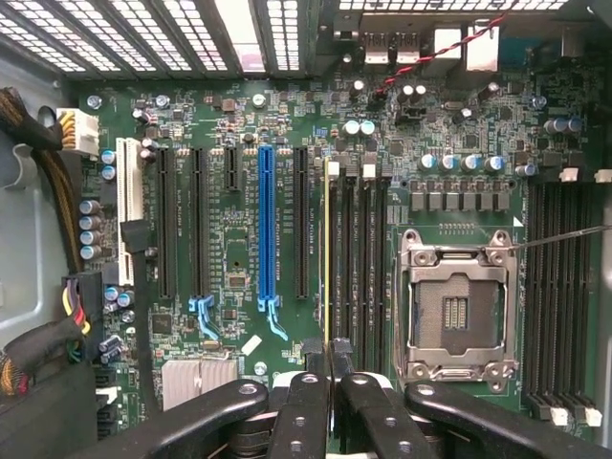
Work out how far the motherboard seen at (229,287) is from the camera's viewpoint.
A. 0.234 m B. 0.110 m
A.
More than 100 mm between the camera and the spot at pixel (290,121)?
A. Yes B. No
A.
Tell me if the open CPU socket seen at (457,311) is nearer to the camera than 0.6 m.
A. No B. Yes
B.
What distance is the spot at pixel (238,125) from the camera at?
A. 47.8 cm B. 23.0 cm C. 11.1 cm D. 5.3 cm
B.
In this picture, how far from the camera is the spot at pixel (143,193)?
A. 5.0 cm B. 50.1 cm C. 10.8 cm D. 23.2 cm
D.
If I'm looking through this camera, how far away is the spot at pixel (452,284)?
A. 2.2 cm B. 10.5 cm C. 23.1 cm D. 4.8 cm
C.
